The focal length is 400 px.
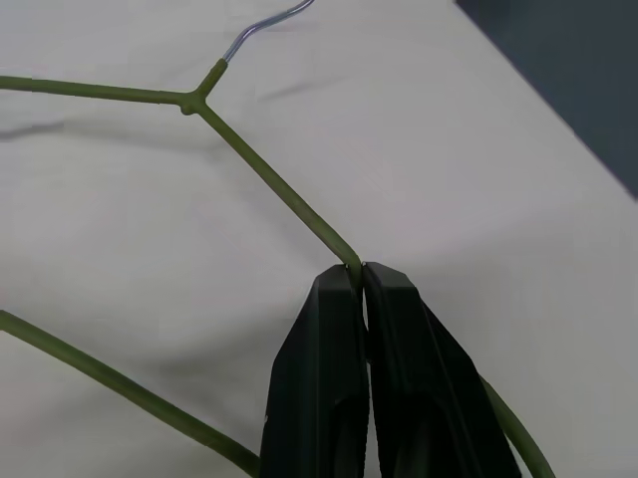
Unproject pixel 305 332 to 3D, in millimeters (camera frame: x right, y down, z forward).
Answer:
(-2, 17, 70)

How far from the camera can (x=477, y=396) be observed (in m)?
0.062

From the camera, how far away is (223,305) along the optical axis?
0.379ft

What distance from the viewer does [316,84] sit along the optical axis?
17.3 centimetres

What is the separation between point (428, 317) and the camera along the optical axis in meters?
0.073

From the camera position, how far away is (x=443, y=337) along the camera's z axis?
7.0 cm

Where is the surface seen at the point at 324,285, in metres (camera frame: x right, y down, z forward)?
(0.002, 0.010, 0.081)

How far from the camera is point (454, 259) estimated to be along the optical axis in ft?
0.456

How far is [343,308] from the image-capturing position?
0.240 feet

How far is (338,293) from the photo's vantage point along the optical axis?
0.077 m

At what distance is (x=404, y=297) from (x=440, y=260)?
0.068 m

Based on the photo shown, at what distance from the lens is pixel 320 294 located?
0.077 metres

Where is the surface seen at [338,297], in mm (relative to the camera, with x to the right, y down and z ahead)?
(5, 11, 76)
